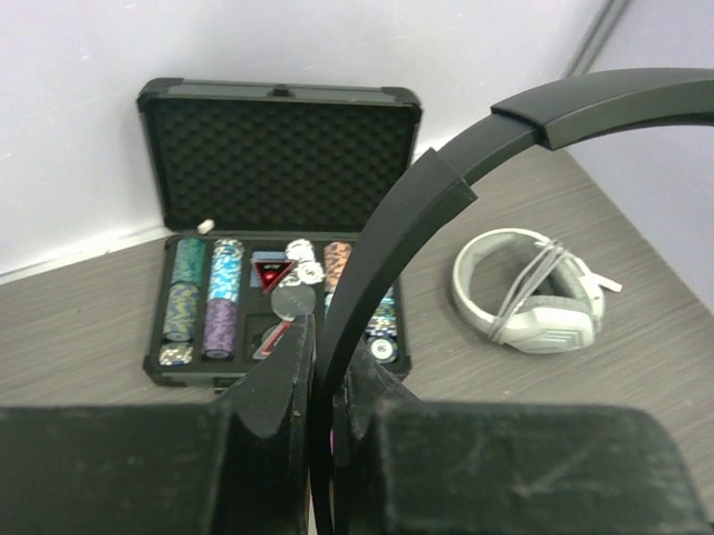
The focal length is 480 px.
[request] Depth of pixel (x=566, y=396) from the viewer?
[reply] about 67.1 centimeters
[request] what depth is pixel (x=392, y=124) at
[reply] about 59.6 centimeters
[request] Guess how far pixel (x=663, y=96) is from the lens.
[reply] about 7.9 centimeters
